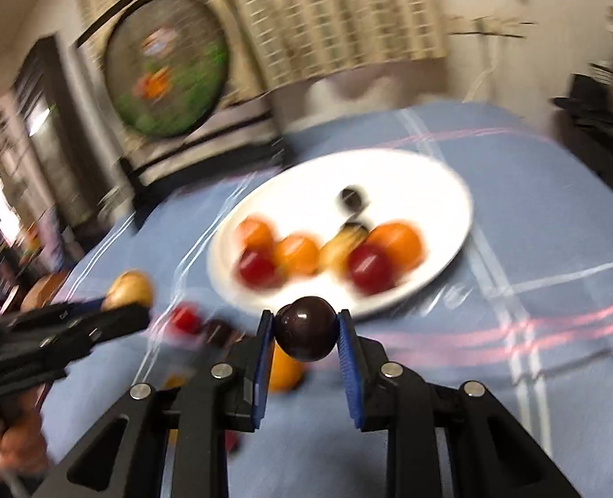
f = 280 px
[request] which of the spot at (466,376) and the spot at (428,350) does the camera see from farther away
[reply] the spot at (428,350)
[request] Quick check: how far is the spot at (428,350) from the spot at (352,312) in centimetres?
[reply] 5.5 cm
[request] What's the range from the camera to the spot at (95,408) in centimetres?
[reply] 17.9 cm
[request] I'd like the distance from the camera to the spot at (385,26). I need it in centimetres.
[reply] 61.3 cm
[request] The spot at (352,312) closer than 7 cm to the lens? True or false?
[reply] false
[request] For my depth test, please say which of the spot at (440,236) and the spot at (243,443) is the farther object.
[reply] the spot at (440,236)
[request] Next, the distance between the spot at (466,376) and the spot at (385,26). I need it in centimetres.
[reply] 90.7 cm
